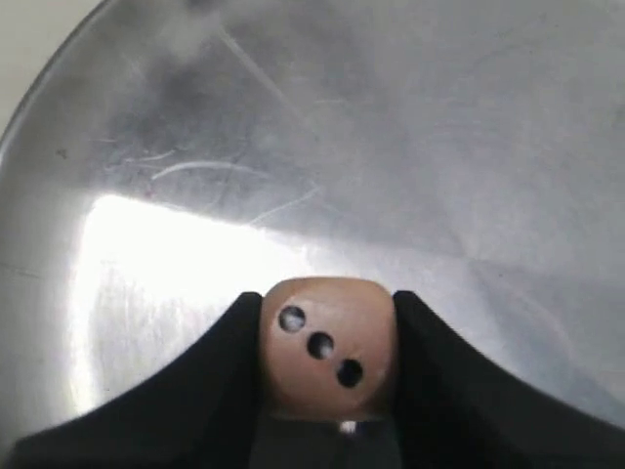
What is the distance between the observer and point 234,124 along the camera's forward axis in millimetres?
146

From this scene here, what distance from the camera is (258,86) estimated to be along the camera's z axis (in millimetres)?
150

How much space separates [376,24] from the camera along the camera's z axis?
15.8cm

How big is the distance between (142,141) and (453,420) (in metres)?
0.114

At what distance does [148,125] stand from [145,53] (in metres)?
0.025

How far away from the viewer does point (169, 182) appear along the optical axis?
140mm

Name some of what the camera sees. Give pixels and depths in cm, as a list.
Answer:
- die (327, 342): 9.9 cm

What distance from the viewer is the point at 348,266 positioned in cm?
13.3

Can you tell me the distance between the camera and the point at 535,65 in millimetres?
154

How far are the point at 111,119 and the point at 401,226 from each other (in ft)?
0.301

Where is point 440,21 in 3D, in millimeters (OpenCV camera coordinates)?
(42, -63, 159)

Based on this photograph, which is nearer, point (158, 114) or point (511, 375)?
point (511, 375)

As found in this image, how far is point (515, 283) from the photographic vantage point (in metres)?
0.132

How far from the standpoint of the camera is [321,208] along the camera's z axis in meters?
0.138

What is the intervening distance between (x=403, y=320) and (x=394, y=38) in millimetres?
97

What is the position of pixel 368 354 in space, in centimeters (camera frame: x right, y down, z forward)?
(1.2, 2.8, 9.8)

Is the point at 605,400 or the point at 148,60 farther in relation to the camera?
the point at 148,60

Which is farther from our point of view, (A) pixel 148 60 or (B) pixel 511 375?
(A) pixel 148 60
